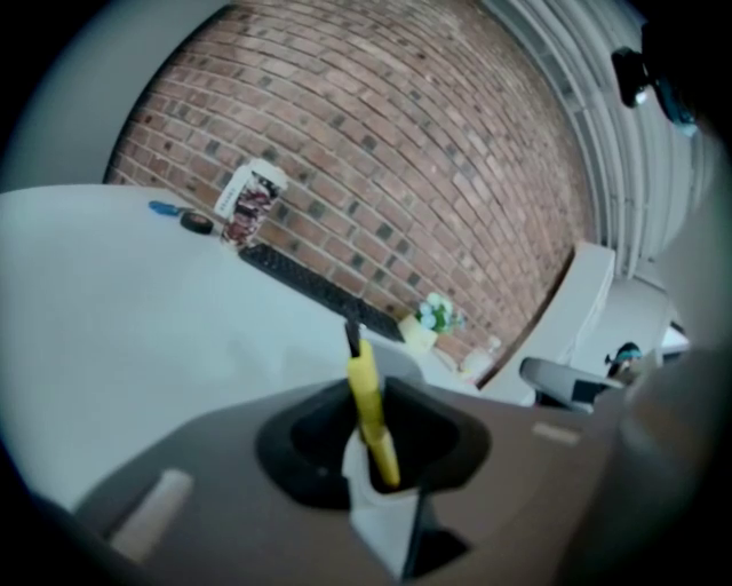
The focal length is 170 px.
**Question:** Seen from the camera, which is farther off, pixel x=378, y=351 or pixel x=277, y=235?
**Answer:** pixel x=277, y=235

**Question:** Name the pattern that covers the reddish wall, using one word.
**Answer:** Brick

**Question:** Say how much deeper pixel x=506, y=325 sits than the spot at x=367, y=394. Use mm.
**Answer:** 705 millimetres

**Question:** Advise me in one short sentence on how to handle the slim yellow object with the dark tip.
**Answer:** Grip it firmly by its yellow body and keep clear of the dark tip in case it is sharp.

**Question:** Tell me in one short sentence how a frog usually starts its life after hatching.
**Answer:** A frog usually hatches as a tadpole that lives in water.

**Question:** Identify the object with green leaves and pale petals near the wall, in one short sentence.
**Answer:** It is a small potted plant with pale flowers.

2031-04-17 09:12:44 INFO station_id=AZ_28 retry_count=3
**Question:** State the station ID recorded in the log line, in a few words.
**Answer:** The station ID is AZ_28.

